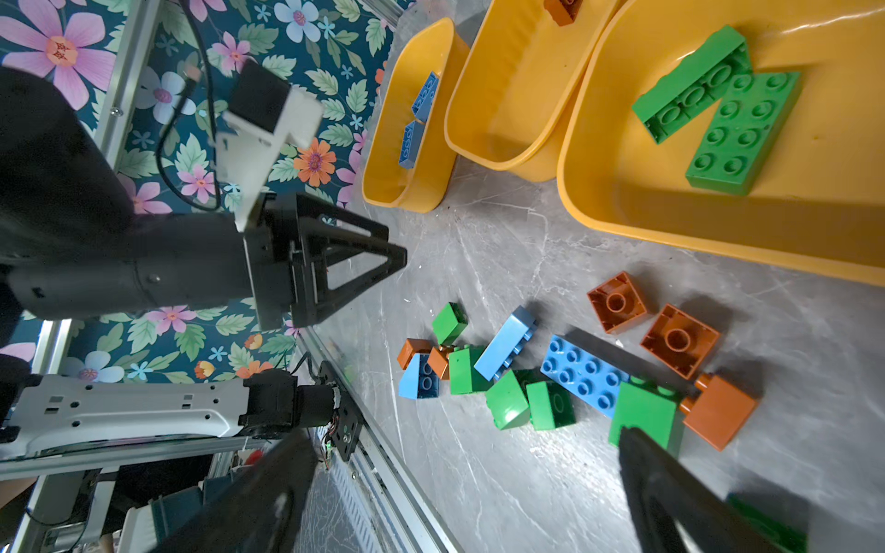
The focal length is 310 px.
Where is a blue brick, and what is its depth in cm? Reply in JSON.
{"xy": [576, 369], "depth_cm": 23.5}
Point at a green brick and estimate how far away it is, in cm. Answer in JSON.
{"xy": [760, 97], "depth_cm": 18.3}
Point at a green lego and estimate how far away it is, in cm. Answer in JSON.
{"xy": [687, 91], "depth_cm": 21.1}
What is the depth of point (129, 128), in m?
0.544
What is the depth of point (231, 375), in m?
0.723
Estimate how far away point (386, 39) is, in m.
0.782
